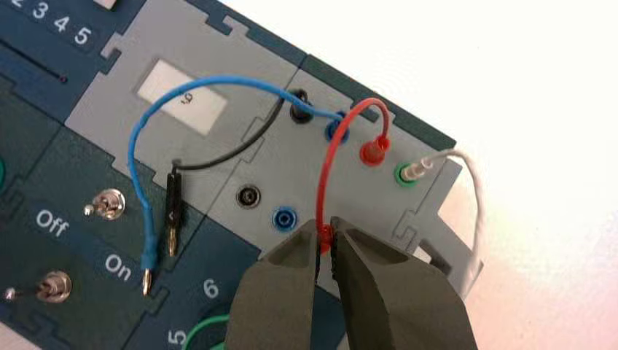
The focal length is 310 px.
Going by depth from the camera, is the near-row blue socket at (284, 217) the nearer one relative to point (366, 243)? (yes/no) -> no
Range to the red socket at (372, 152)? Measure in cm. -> The depth is 16.3 centimeters.
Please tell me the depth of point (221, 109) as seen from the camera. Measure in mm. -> Its depth is about 179 millimeters.
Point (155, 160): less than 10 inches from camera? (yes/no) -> yes
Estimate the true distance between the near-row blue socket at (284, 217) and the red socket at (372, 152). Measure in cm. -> Just about 6.0 centimeters.
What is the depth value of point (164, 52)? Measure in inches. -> Point (164, 52) sits about 7.1 inches away.
